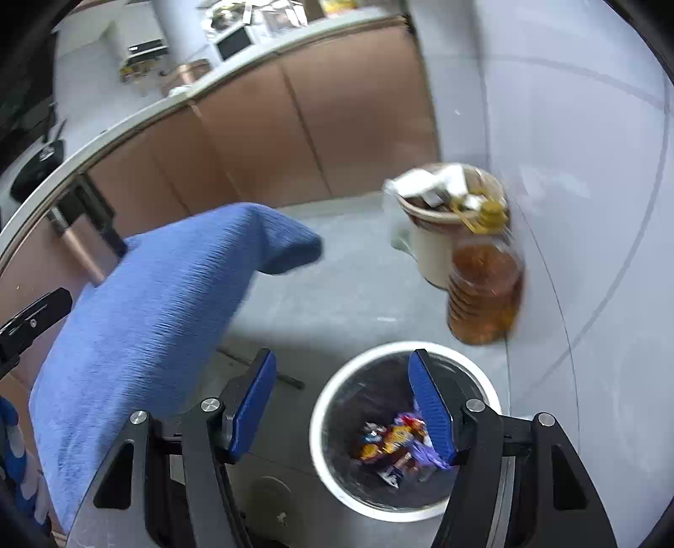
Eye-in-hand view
Question: As seen in the photo, which lies farther from the camera: the surface at x=552, y=351 or the wrappers at x=394, y=442?
A: the wrappers at x=394, y=442
B: the surface at x=552, y=351
Answer: A

Question: Which lies at a shorter distance from the camera: the surface at x=307, y=77 or the white bin at x=326, y=404?
A: the surface at x=307, y=77
B: the white bin at x=326, y=404
Answer: B

Question: Pick the nearer of the surface at x=290, y=146 and the surface at x=315, y=256.
A: the surface at x=290, y=146
B: the surface at x=315, y=256
Answer: B

Question: Say which is more distant from the camera: the surface at x=342, y=500 or the surface at x=513, y=394.
A: the surface at x=513, y=394
B: the surface at x=342, y=500
Answer: A

Question: Work out how far the surface at x=435, y=323 is from the camera's viewpoint.
A: 120.2 centimetres
B: 63.8 centimetres
Answer: B

Question: What distance separates the white bin at x=326, y=404 from the wrappers at x=394, y=442?
A: 12.8 centimetres
B: 7.4 centimetres
C: 22.3 centimetres
D: 38.7 centimetres
Answer: A

